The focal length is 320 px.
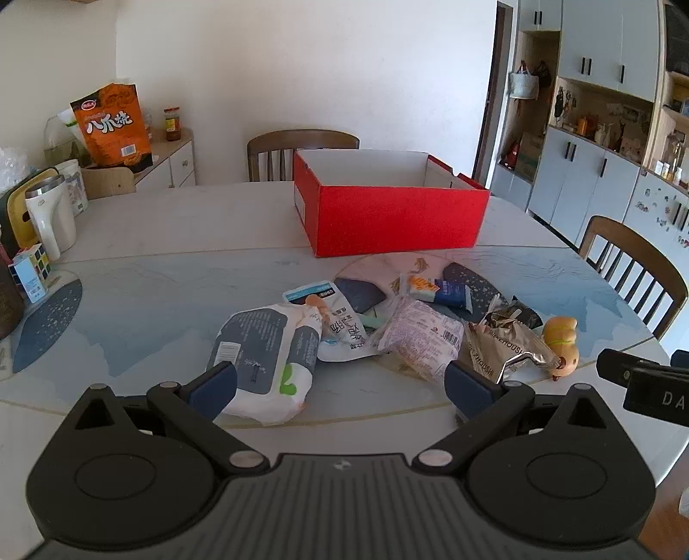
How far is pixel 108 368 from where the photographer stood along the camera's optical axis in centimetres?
26.6

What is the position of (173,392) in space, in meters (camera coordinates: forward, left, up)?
(0.088, 0.053, -0.034)

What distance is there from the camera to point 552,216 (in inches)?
87.12

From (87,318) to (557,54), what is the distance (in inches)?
141.55

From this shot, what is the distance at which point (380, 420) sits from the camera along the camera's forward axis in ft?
0.851

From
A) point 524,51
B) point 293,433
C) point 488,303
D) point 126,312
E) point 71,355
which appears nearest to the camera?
point 293,433

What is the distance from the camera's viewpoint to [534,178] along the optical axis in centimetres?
234.8

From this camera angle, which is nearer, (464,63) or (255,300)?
(255,300)

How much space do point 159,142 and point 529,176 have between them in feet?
9.220

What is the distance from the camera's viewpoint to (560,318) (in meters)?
0.314

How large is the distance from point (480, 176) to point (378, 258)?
3.220 meters

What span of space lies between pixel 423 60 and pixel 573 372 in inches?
51.89

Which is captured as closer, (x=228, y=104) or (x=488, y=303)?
(x=488, y=303)

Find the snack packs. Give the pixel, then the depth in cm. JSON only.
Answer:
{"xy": [267, 357], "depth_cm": 25.8}

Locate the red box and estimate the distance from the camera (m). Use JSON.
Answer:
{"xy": [387, 215], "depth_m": 0.441}

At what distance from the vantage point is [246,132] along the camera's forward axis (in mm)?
1180

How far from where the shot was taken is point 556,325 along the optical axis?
30.6 cm

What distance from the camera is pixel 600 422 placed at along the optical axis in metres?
0.061

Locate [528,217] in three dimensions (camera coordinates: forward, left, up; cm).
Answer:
(69.8, -47.1, 17.5)
